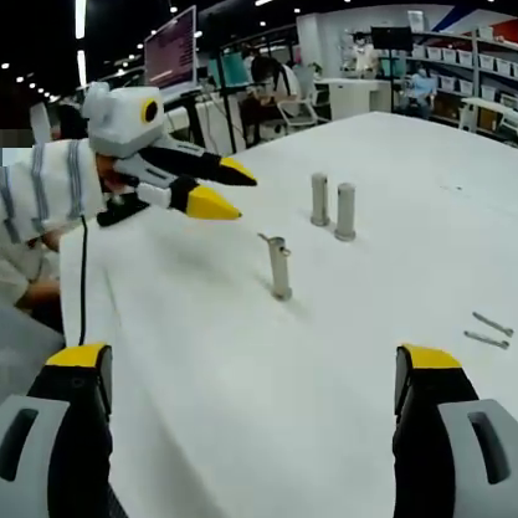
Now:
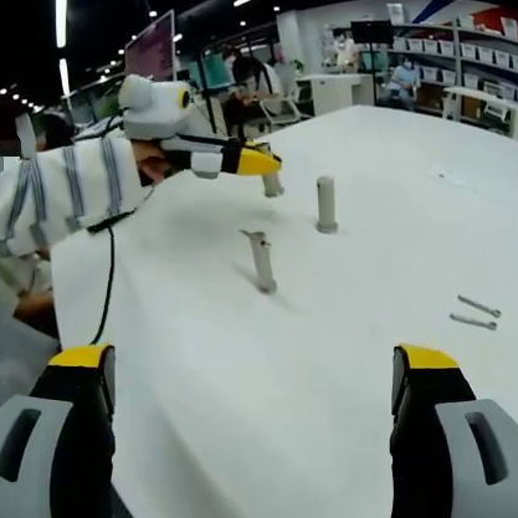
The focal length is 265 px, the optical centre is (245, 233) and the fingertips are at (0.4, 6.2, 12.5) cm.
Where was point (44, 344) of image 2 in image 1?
[47, 339]
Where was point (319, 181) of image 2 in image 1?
[340, 188]
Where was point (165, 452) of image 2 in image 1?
[163, 455]
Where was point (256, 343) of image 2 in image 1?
[267, 350]
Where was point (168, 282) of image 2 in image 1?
[181, 282]
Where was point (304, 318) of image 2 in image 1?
[318, 328]
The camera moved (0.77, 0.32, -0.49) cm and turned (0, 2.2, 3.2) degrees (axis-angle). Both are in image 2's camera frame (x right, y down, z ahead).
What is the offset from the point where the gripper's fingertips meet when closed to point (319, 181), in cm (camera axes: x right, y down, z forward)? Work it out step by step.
Same point in image 1: (340, 188)
Lens distortion: small
Without the rotation = (340, 188) rotated by (0, -2.2, -3.2) degrees = (326, 184)
Parallax in x = 326 - 319 = 7 px, too small to triangulate
Depth ~ 27.5 cm
Right of the camera ~ 8.0 cm
Down from the camera ~ -5.6 cm
Offset = (right, down, depth) - fingertips = (8.0, -5.6, 27.5) - (0.4, 6.2, 12.5) = (7.6, -11.8, 15.0) cm
Is that point where the fingertips would close? no
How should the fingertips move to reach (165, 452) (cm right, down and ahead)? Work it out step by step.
Same point in image 1: (163, 455)
Lens distortion: too large to triangulate
Depth ~ 13.2 cm
Right of the camera ~ -5.7 cm
Down from the camera ~ 15.5 cm
Offset = (right, down, depth) - fingertips = (-5.7, 15.5, 13.2) - (0.4, 6.2, 12.5) = (-6.1, 9.3, 0.7) cm
Is that point where the fingertips would close? no
